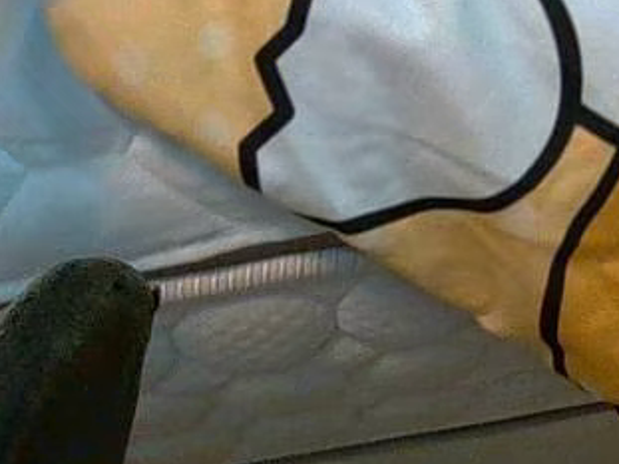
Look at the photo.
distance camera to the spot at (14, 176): 11 in
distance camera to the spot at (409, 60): 9 in
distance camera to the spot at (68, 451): 3 in
